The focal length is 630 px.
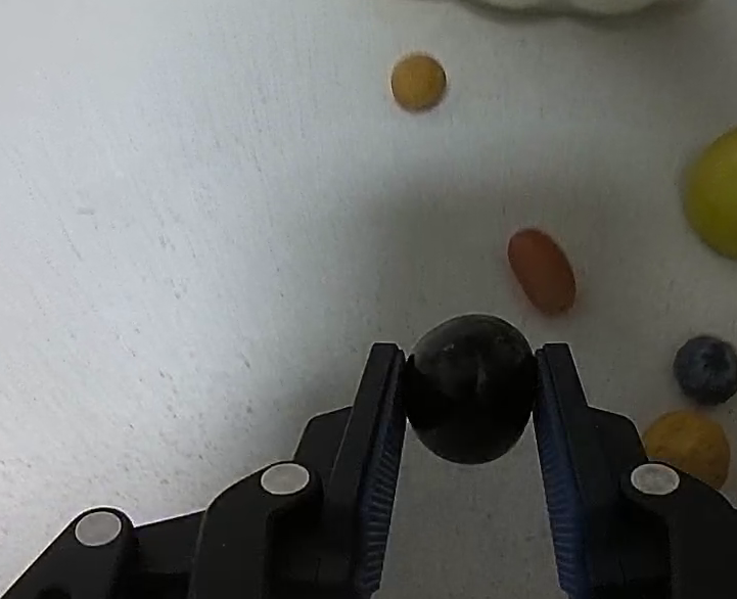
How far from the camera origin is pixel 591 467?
83mm

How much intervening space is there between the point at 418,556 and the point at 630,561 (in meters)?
0.104

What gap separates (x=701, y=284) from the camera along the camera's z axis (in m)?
0.195

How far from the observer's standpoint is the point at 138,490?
17.7 cm

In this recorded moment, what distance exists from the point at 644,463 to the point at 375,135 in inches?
7.17

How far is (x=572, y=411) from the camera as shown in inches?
3.74

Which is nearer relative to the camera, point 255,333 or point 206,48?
point 255,333

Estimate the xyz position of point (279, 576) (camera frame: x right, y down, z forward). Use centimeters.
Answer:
(-1.2, 3.5, 7.3)

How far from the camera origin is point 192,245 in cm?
21.8

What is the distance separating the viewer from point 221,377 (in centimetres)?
19.3

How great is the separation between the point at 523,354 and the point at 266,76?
19.5 centimetres

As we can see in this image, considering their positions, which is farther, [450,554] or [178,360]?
[178,360]

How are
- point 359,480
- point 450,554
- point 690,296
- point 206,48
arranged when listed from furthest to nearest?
1. point 206,48
2. point 690,296
3. point 450,554
4. point 359,480

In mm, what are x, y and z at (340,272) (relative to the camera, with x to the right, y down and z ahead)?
(-9, -9, 209)

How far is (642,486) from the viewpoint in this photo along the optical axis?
0.076 meters

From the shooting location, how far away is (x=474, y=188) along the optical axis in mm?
222

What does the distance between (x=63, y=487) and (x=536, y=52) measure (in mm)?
255

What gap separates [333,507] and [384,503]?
14mm

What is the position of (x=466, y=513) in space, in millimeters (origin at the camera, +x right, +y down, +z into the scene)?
(25, 61, 168)

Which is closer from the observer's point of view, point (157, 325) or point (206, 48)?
point (157, 325)

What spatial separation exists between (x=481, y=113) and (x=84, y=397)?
183 mm

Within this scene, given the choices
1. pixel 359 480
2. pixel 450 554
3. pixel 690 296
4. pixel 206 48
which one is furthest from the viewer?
pixel 206 48

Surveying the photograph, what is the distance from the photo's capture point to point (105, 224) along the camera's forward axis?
22.5cm
